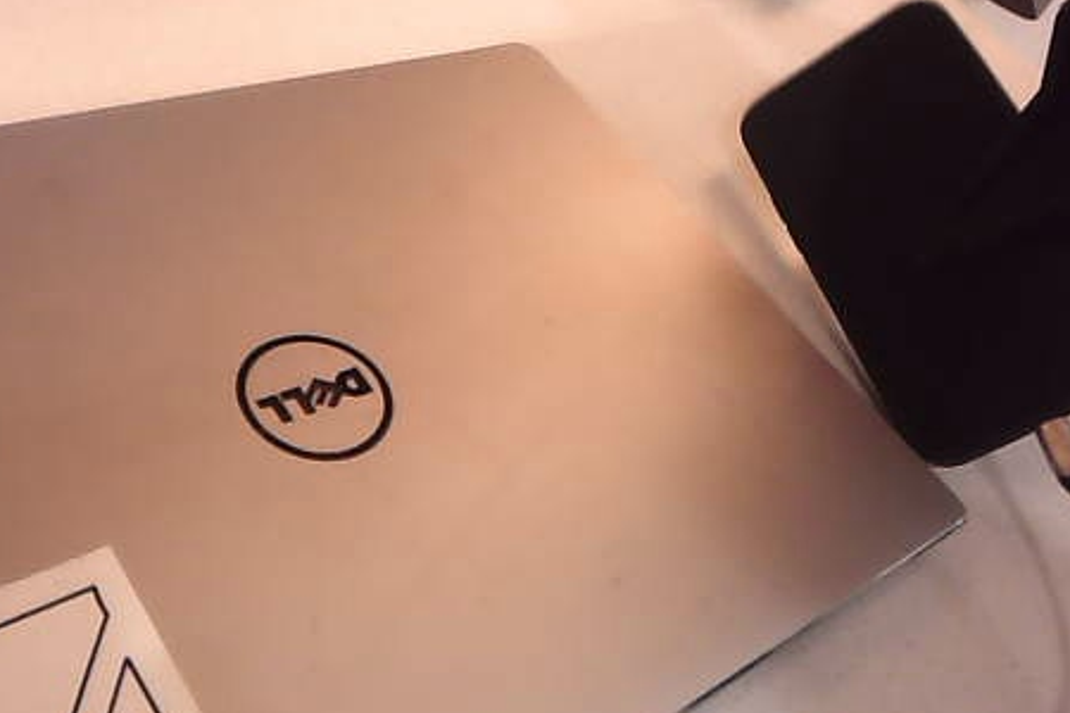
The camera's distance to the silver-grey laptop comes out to 11 in.
